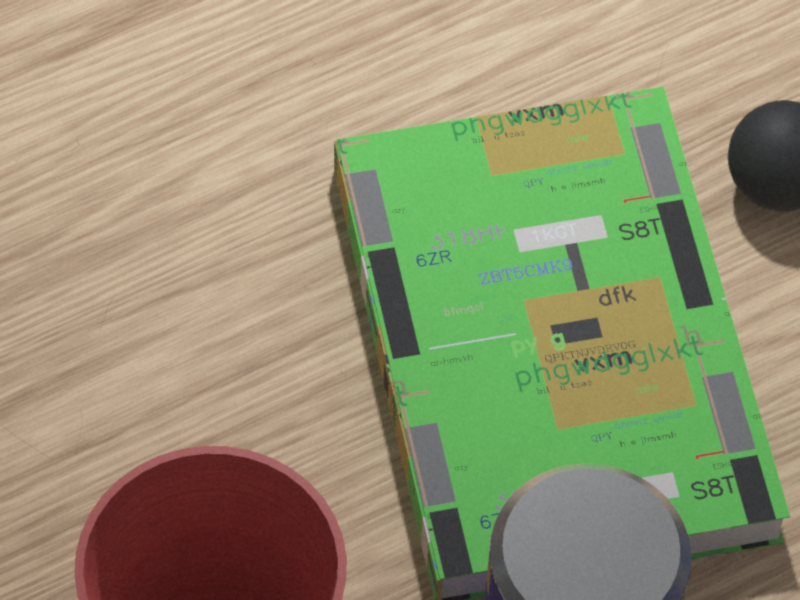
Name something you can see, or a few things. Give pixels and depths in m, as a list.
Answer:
- ball (768, 156): 1.311 m

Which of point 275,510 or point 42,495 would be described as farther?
point 42,495

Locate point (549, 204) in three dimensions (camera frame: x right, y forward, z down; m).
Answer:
(0.057, 1.317, -0.036)

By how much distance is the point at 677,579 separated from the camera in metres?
1.13

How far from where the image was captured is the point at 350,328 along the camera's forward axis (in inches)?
51.69

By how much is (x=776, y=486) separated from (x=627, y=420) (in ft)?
0.20

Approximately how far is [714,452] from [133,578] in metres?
0.22

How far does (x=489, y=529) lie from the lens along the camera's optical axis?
4.090 ft

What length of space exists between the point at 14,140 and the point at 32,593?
19.5cm

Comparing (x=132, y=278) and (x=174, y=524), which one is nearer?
(x=174, y=524)

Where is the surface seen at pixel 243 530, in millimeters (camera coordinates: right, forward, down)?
(-55, 1214, 81)

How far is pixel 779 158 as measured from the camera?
1310 mm

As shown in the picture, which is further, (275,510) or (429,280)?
(429,280)

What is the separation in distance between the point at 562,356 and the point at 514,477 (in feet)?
0.18

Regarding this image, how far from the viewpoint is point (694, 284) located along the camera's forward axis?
51.20 inches

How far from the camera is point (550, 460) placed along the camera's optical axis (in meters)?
1.26

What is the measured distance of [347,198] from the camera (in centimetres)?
131.8

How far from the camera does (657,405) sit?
1274 mm
